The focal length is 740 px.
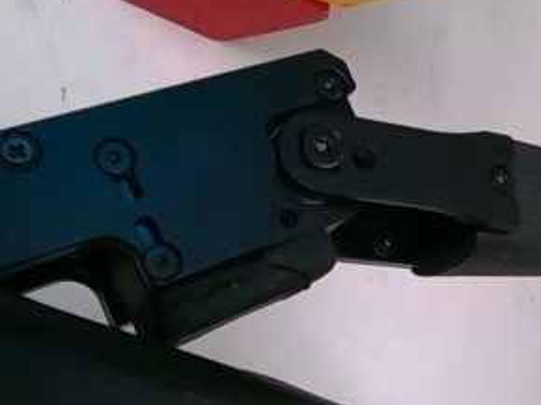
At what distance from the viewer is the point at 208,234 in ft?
0.278

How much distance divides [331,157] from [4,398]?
0.157 feet

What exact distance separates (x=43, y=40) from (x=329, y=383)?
0.176 metres

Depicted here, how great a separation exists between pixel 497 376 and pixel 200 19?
0.986 ft

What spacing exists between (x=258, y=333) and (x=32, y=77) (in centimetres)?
11.9

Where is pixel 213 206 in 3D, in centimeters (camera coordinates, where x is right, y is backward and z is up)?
(-0.6, -8.6, -0.1)

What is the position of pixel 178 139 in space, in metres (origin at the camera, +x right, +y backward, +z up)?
(-0.010, -0.087, 0.007)

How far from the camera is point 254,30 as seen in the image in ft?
0.830

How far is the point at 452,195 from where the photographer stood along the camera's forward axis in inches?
3.81

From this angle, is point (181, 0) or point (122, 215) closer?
point (122, 215)

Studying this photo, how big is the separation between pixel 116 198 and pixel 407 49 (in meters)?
0.309

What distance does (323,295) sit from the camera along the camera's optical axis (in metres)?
0.307

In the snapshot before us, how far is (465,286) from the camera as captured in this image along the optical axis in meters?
0.408

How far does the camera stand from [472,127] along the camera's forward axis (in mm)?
424

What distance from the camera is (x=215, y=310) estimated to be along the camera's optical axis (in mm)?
87

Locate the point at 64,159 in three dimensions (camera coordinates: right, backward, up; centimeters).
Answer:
(-2.1, -8.2, 0.4)

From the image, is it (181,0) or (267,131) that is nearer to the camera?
(267,131)

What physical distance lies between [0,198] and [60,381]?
0.024 metres

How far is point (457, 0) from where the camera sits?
1.359 feet

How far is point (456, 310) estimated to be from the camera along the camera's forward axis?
0.396 m
